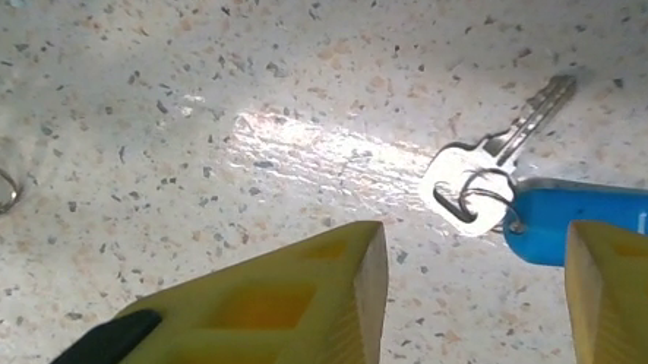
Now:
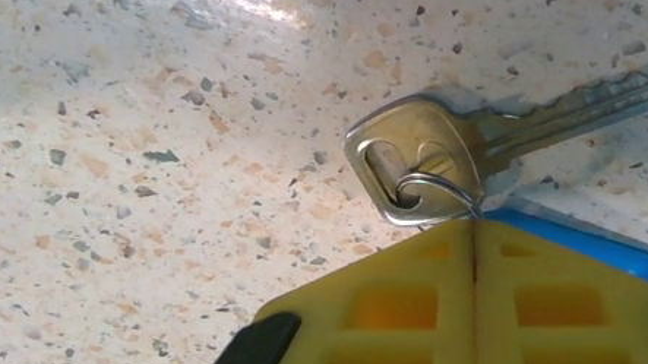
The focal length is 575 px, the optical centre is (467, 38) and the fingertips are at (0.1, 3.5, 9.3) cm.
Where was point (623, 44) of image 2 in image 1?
[517, 50]
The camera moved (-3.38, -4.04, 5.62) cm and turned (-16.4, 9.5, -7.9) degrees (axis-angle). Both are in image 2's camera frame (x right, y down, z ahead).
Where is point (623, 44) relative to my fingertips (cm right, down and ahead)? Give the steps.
Same point in image 1: (517, 50)
Lens distortion: small
Corrected for the turn = (517, 50) rotated by (16.4, -9.5, 7.9) degrees = (431, -118)
Disparity in x = 431 − 623 = -192 px
Pixels from centre = 431 − 467 = -36 px
Depth = (focal length × move right − pixels from centre × move ahead) ÷ disparity = (575 × (-3.38) − (-36) × 5.62) ÷ (-192) = (-1943.5 − (-202.32)) ÷ (-192) = -1741.18 ÷ (-192) = 9.1 cm
Right of the camera = (x − centre x) × depth ÷ focal length = (623 − 467) × 9.1 ÷ 575 = 2.5 cm
Down from the camera = (y − centre y) × depth ÷ focal length = (44 − 38) × 9.1 ÷ 575 = 0.1 cm
Offset = (right, down, depth) − fingertips = (2.5, 0.1, 9.1) − (0.1, 3.5, 9.3) = (2.4, -3.4, -0.2) cm
Between the fingers? no
